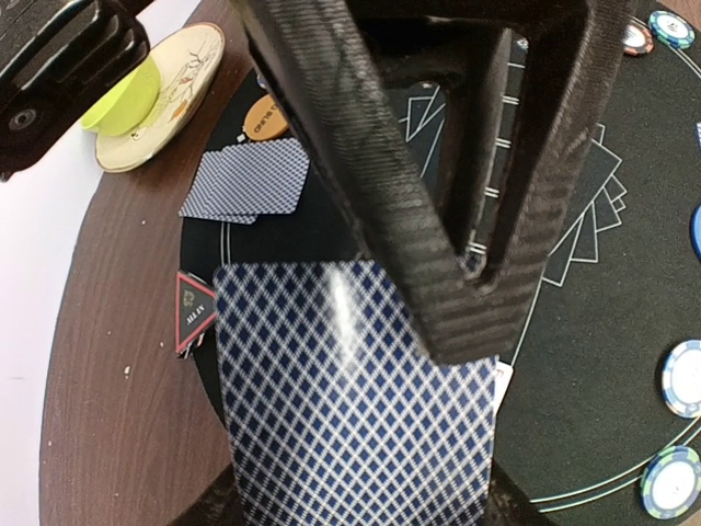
The depth of pixel 652,454 is 140 millimetres.
The segment joining pixel 249,68 and pixel 303,466 has a length of 352 millimetres.
Pixel 303,466 sits 67 millimetres from the camera.
